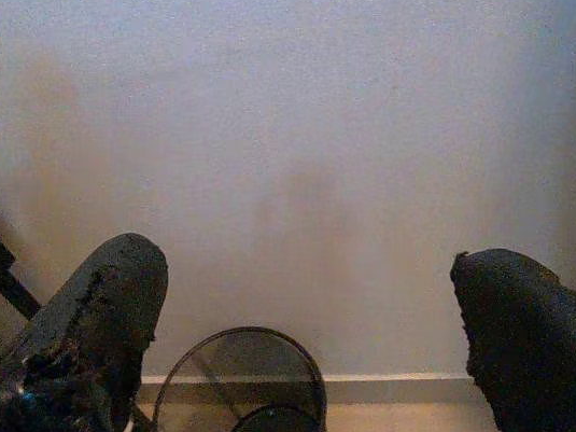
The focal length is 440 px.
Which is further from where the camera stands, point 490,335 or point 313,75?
point 313,75

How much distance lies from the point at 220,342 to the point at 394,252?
33.2cm

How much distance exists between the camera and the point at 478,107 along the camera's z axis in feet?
1.362

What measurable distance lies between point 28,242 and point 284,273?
1.139 feet

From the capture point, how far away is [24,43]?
1.322ft

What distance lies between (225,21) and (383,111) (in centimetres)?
17.0

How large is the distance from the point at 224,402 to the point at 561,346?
0.844m

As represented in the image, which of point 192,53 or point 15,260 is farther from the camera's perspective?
point 15,260

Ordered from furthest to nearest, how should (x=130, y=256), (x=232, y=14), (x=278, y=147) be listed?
(x=278, y=147) > (x=232, y=14) > (x=130, y=256)

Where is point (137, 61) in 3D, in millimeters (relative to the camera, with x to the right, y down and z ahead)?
(-143, -145, 408)

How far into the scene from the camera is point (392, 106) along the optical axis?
42.2 cm

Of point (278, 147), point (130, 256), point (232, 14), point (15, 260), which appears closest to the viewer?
point (130, 256)

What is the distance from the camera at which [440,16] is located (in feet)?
1.197

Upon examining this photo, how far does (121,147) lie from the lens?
47.6 cm

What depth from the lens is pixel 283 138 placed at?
456mm

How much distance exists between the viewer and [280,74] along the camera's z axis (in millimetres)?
409

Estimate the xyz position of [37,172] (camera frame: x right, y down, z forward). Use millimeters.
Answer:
(-295, -50, 502)

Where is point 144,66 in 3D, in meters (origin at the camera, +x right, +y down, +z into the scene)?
(-0.136, -0.142, 0.411)

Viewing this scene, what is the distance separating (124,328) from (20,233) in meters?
0.584

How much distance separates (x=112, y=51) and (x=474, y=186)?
39.2cm

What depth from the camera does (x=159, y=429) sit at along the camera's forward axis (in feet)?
2.131

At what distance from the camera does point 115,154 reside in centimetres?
48.3
